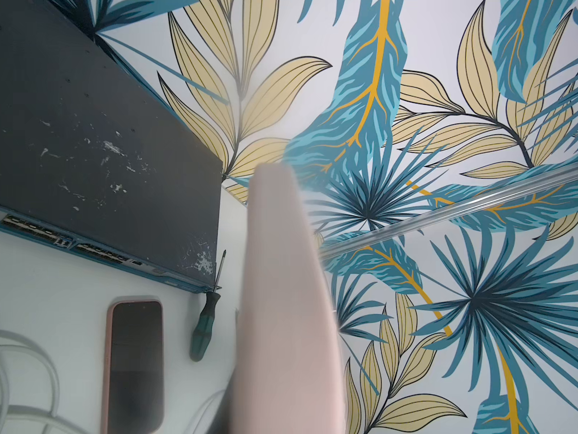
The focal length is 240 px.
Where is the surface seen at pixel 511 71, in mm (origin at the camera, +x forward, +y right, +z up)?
(513, 428, 265)

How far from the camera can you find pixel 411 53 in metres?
0.455

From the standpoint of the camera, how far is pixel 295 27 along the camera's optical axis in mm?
391

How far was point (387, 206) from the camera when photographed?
0.827 meters

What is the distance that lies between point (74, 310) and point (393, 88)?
2.026 feet

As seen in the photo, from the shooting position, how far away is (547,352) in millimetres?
624

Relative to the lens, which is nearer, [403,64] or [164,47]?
[164,47]

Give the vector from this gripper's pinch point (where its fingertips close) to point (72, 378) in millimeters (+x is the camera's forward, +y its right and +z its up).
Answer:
(144, -223, -112)

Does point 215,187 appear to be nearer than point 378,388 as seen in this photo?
No

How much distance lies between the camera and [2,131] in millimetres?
218

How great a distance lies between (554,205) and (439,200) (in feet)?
0.876

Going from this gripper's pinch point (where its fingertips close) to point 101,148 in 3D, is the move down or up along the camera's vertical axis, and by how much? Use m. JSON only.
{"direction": "up", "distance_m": 0.137}

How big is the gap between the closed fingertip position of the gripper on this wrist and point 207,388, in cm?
37.9

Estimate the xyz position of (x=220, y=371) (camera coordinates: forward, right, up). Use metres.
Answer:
(0.418, -0.123, -0.254)

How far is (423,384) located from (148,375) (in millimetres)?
717

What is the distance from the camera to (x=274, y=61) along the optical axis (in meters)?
0.425

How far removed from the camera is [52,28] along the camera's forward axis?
0.294 metres

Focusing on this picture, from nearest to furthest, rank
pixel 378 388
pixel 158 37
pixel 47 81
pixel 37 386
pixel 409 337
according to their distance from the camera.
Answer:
pixel 378 388 → pixel 37 386 → pixel 47 81 → pixel 158 37 → pixel 409 337

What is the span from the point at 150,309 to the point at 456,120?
0.711 metres

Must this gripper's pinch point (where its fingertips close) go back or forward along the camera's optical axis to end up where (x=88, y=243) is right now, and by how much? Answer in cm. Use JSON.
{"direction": "forward", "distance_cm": 17.7}

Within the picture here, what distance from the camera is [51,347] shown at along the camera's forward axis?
0.231 meters

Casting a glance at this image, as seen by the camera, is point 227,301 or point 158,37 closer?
point 158,37

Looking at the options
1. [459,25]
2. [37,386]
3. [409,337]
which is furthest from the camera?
[409,337]

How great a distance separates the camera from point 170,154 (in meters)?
0.419

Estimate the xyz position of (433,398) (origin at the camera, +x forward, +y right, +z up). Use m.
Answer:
(0.681, 0.376, -0.447)

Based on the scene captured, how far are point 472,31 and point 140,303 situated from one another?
67.2 cm

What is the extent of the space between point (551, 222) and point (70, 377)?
3.520ft
